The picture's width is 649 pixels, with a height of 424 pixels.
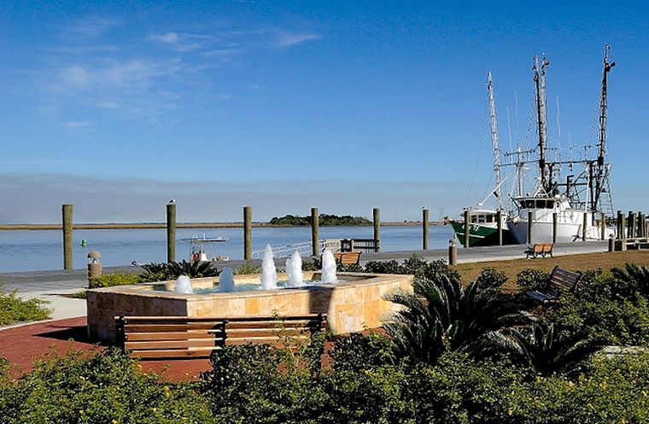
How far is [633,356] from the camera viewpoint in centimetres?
812

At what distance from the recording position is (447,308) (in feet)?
35.6

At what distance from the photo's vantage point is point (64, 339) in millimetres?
11719

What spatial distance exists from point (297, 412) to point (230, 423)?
0.56 meters

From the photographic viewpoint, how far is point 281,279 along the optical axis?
16469 mm

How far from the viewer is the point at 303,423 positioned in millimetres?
5969

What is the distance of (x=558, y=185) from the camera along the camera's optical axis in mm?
64625

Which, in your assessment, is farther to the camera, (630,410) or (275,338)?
(275,338)

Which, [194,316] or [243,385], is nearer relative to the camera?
[243,385]

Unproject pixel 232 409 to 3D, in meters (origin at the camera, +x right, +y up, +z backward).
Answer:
(-0.79, -1.69, -6.42)

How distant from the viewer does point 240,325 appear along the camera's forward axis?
971 cm

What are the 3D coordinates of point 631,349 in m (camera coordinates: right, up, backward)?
(3.79, -1.69, -9.24)

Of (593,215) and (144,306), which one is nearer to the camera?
(144,306)

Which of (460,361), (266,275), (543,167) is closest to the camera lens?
(460,361)

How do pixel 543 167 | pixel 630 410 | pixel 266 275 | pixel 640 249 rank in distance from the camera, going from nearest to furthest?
pixel 630 410, pixel 266 275, pixel 640 249, pixel 543 167

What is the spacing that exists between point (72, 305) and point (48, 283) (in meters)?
6.18

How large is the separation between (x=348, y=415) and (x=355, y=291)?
6472mm

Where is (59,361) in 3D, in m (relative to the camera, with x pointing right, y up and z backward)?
(-2.71, -1.52, -7.67)

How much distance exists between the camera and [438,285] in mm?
12484

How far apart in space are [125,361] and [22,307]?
763 cm

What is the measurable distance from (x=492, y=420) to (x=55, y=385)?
3648mm

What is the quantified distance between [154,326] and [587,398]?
5.76 m

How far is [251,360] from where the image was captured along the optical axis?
7457 mm
